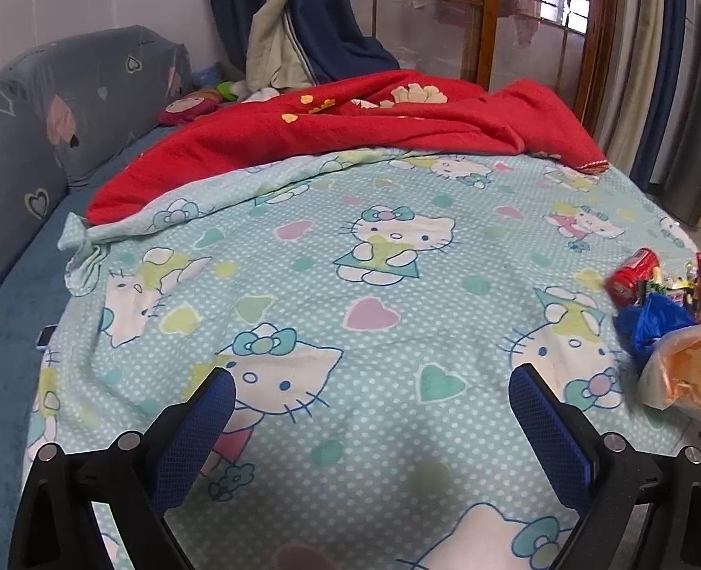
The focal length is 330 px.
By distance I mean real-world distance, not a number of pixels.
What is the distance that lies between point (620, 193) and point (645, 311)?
1.131ft

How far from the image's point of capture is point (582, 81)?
4.654 feet

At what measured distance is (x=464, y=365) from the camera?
0.20 m

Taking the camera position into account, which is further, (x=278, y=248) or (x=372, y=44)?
(x=372, y=44)

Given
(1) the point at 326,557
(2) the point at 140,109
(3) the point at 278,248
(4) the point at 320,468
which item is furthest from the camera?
(2) the point at 140,109

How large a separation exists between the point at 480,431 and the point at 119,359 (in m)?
0.26

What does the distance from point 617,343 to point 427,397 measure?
16.7 cm

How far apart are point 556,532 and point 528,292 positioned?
18.2 cm

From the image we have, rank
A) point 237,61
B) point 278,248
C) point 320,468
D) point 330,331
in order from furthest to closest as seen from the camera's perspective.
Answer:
point 237,61 → point 278,248 → point 330,331 → point 320,468

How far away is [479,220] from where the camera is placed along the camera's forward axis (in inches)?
12.23

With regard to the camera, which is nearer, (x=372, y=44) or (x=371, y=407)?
(x=371, y=407)

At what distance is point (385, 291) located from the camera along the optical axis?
0.25 meters

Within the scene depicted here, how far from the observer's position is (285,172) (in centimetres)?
37.4

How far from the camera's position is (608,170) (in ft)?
1.47

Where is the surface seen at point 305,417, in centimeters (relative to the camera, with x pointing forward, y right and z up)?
(18.1, -2.7, -7.6)

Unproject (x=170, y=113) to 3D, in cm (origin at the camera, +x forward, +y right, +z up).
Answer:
(94.3, -64.6, 60.0)

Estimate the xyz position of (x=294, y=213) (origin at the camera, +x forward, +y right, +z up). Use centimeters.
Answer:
(33.6, -5.8, 7.3)

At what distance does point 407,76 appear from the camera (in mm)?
511

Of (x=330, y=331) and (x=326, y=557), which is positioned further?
(x=330, y=331)

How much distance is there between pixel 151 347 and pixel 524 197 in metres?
0.42

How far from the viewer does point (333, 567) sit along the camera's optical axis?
4.68 inches

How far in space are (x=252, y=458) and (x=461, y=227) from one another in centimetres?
26.9

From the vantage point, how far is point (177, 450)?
70 mm
